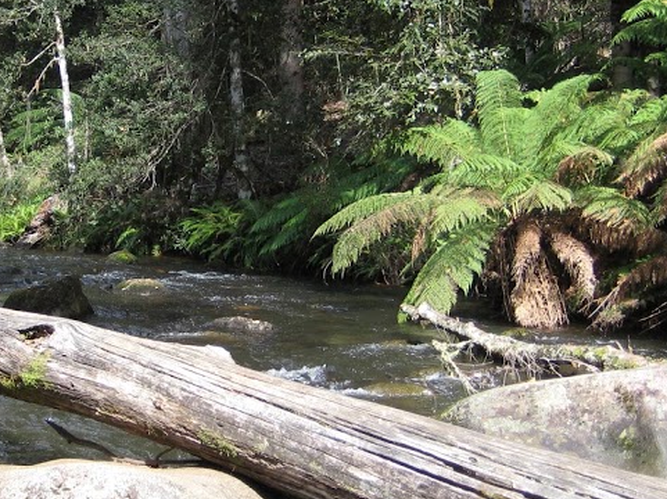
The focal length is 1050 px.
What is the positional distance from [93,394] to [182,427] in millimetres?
438

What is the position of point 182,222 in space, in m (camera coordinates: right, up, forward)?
(-2.28, 0.41, 15.71)

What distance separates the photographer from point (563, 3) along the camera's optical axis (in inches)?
697

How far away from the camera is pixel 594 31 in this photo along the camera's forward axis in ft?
46.8

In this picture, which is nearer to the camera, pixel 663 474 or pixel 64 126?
pixel 663 474

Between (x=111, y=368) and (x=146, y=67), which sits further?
(x=146, y=67)

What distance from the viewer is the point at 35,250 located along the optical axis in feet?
55.6

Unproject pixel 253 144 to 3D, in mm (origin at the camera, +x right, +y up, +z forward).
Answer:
(-1265, 1633, 16423)

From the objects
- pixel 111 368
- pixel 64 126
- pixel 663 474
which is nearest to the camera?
pixel 111 368

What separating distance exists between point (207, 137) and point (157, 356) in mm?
12422

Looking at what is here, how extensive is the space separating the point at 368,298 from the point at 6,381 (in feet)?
23.1

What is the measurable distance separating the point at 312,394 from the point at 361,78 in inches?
322

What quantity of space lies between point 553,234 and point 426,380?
8.38ft

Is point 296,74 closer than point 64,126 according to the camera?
Yes

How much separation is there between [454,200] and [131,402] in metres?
5.61

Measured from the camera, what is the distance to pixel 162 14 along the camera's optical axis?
16.4 m

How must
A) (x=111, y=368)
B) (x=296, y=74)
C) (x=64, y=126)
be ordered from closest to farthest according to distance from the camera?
(x=111, y=368)
(x=296, y=74)
(x=64, y=126)

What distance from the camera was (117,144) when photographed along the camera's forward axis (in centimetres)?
1635

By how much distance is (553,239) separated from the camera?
940 centimetres

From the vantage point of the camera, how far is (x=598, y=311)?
9189mm

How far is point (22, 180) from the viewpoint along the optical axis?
1867cm

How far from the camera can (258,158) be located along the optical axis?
16217 mm

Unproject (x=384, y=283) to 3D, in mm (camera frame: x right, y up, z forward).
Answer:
(571, -392, 12353)
